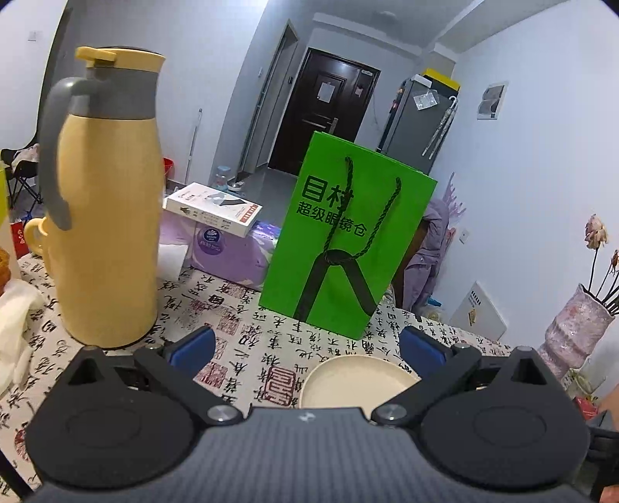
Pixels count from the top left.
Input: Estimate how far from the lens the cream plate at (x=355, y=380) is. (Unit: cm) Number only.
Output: 36.4
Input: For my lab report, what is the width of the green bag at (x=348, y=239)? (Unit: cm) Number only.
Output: 17.1
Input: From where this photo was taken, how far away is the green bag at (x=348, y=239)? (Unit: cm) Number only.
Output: 38.2
